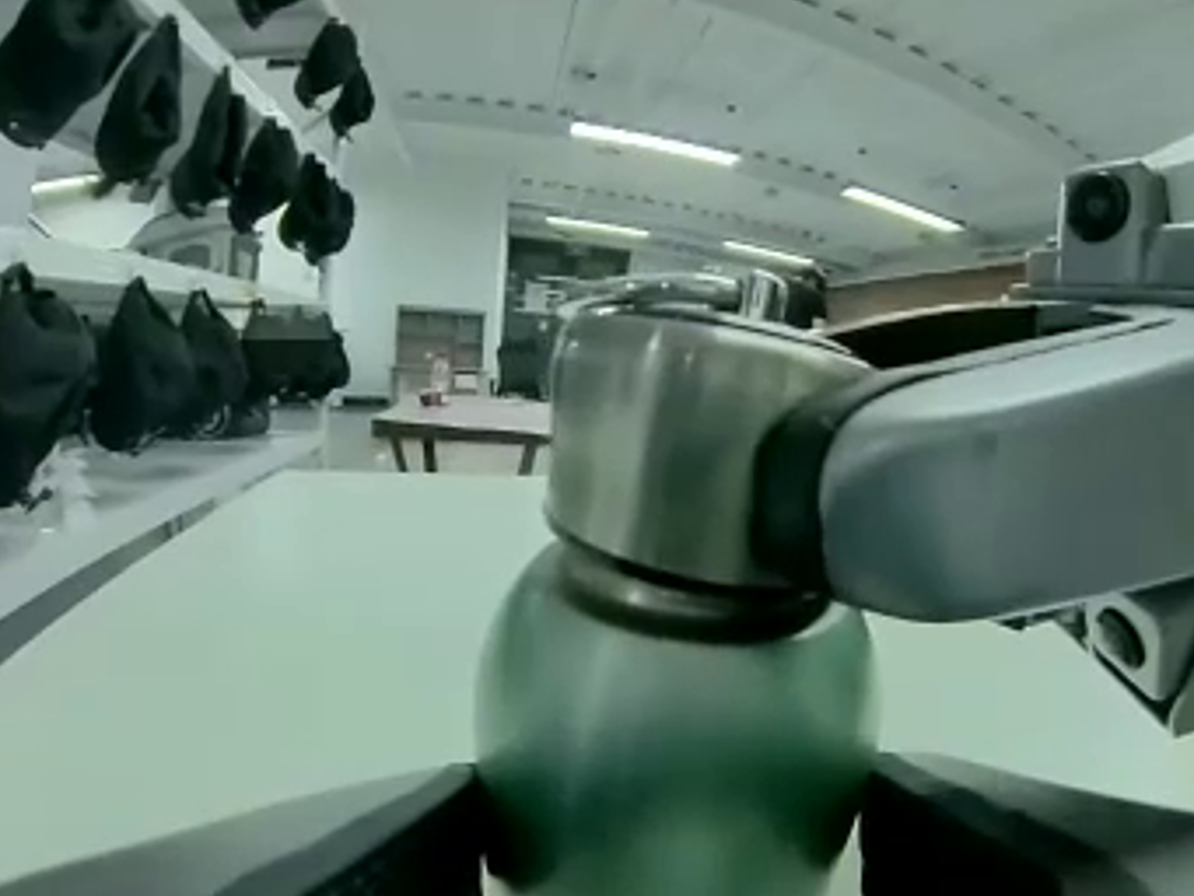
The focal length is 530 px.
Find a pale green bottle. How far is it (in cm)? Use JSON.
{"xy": [674, 827], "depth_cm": 7.7}
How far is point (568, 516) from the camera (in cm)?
8.0
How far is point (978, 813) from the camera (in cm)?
7.4
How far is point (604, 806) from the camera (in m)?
0.078
